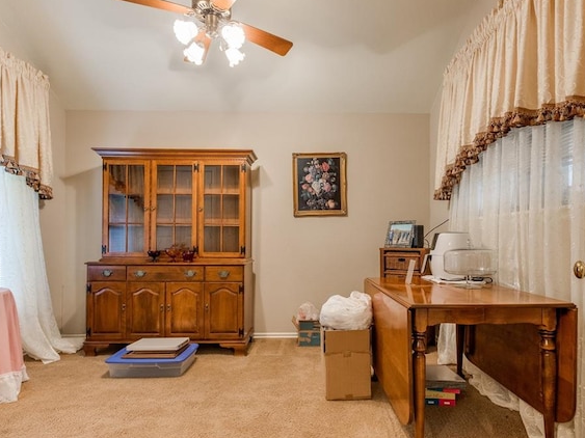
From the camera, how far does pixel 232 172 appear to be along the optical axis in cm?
325

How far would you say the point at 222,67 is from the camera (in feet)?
10.5

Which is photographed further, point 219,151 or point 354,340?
point 219,151

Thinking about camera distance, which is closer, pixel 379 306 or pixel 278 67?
pixel 379 306

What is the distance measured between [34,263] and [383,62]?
342 cm

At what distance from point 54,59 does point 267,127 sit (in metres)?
1.93

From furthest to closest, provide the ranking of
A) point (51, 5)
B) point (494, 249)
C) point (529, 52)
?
point (51, 5) → point (494, 249) → point (529, 52)

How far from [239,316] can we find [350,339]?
47.7 inches

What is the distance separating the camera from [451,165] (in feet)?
8.49

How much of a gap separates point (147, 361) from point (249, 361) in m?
0.77

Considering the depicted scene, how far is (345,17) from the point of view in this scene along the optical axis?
9.11 ft

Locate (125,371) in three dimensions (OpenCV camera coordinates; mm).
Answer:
(-1194, 1088, 2510)

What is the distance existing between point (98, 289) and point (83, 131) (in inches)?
63.9

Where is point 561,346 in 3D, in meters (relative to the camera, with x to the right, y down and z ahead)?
(1.11, 0.52, 1.45)

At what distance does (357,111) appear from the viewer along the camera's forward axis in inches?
141

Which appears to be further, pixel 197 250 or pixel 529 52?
pixel 197 250

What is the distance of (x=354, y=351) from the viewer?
82.3 inches

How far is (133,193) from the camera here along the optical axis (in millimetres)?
3212

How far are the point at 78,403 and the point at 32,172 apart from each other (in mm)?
1858

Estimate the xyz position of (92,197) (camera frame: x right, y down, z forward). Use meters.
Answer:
(-1.98, -0.21, 3.52)

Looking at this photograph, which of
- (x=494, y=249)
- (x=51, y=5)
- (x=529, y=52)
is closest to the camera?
(x=529, y=52)

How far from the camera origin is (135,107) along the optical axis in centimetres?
353

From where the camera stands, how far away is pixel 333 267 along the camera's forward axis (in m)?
3.53
